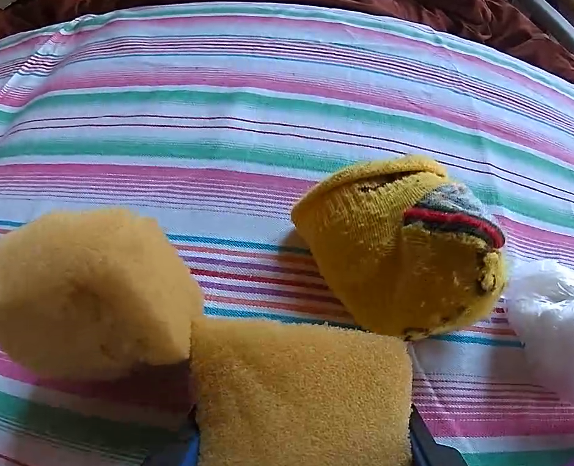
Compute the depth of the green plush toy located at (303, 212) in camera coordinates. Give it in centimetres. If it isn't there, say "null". null
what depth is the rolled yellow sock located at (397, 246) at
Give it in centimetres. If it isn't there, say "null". ~11.6 centimetres.
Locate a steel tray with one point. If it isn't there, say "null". null
